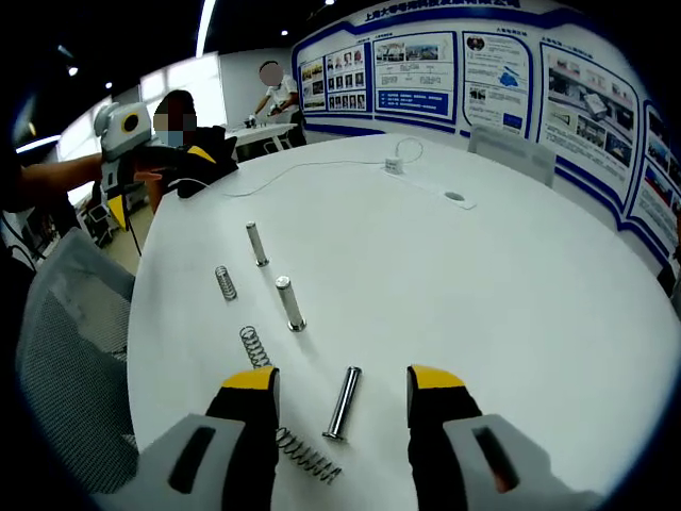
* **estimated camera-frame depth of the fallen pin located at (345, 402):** 136 millimeters
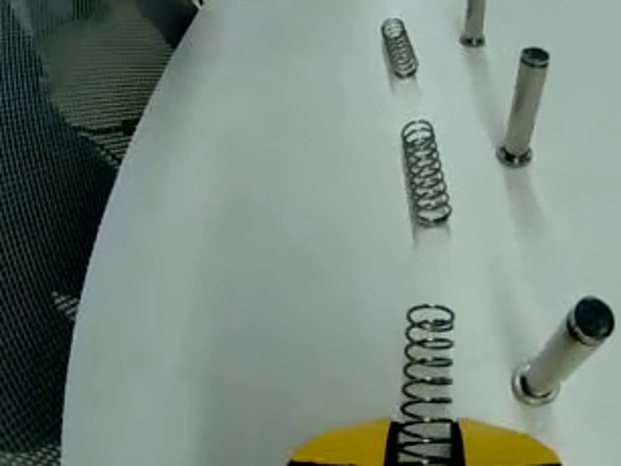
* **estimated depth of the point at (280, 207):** 194 millimeters
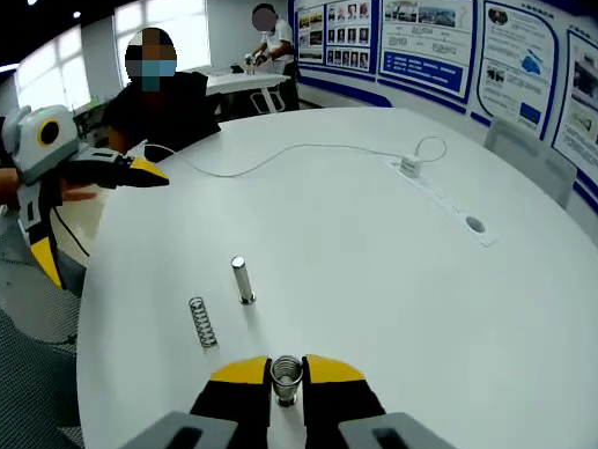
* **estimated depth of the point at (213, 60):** 3393 millimeters
